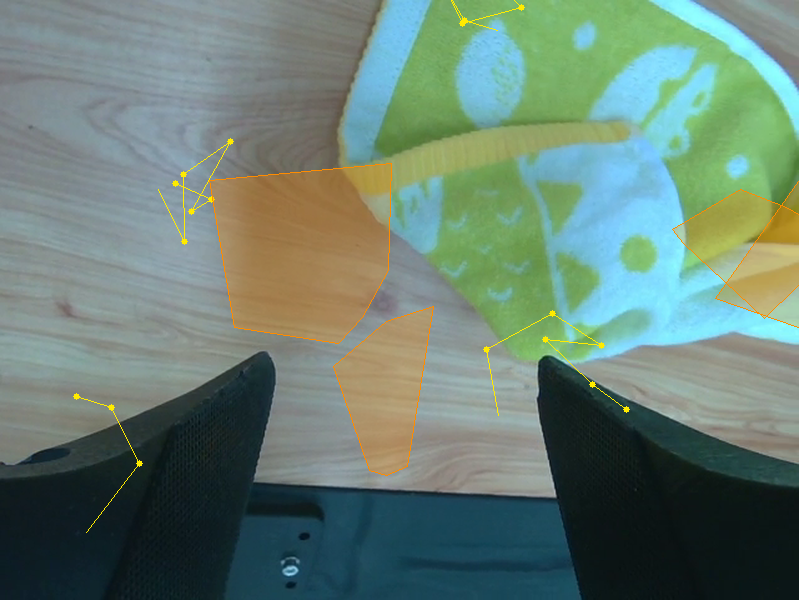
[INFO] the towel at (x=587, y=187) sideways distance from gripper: 3 inches right.
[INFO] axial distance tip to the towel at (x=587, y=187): 3 inches.
